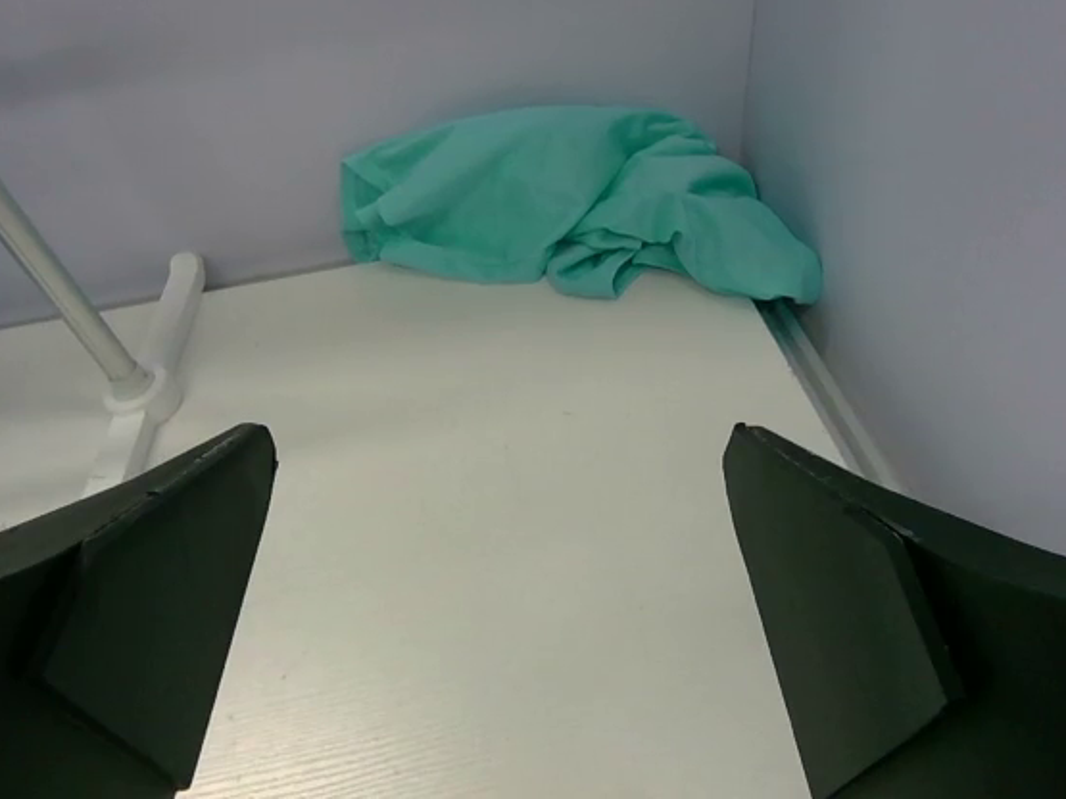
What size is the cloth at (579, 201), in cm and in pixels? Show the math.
Actual size ≈ 39.3 cm
Endpoints: (341, 195), (766, 207)
Size in the image = √((766 - 341)² + (207 - 195)²) = 425 px
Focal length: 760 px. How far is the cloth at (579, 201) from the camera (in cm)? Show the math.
Depth = focal length · actual size / size in the image = 760 · 39.3 / 425 = 70.3 cm
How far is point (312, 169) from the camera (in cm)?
72.4
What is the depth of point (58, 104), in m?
0.655
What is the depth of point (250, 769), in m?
0.424
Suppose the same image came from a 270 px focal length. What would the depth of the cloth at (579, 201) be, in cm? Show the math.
Depth = focal length · actual size / size in the image = 270 · 39.3 / 425 = 25.0 cm
